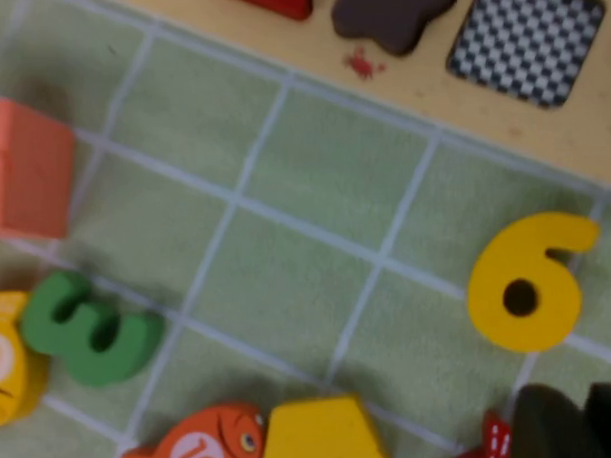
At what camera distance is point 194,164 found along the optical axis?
204mm

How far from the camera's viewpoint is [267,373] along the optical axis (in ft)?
0.648

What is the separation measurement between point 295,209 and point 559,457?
12.1cm

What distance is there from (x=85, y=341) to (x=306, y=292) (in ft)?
0.216

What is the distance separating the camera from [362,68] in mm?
193

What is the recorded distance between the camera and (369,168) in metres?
0.196

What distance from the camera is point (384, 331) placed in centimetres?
19.2

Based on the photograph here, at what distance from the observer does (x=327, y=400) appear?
0.189 metres

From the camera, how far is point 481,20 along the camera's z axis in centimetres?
19.3

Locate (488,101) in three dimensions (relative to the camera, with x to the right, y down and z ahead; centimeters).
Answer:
(5.0, -3.5, 18.6)

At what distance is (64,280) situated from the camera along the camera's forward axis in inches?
7.76

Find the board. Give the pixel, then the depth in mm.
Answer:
[438, 94], 189 mm

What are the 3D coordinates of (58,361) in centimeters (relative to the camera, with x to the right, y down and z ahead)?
(-7.7, 4.1, 20.9)

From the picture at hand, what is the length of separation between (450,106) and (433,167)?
0.017 meters

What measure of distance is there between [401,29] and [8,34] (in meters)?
0.126
